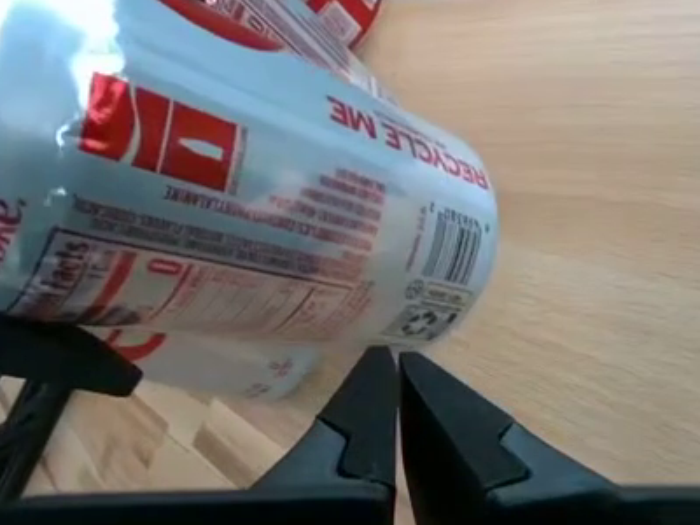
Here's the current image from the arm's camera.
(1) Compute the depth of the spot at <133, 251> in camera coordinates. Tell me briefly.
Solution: About 9.1 centimeters from the camera.
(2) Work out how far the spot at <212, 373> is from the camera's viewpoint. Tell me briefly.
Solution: That's 19.0 centimeters.
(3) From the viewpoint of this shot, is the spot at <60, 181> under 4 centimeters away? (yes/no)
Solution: no
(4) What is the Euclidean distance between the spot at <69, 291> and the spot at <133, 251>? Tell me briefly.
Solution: My estimate is 1.3 centimeters.
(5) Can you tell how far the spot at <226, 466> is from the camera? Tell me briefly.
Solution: Roughly 44.1 centimeters.
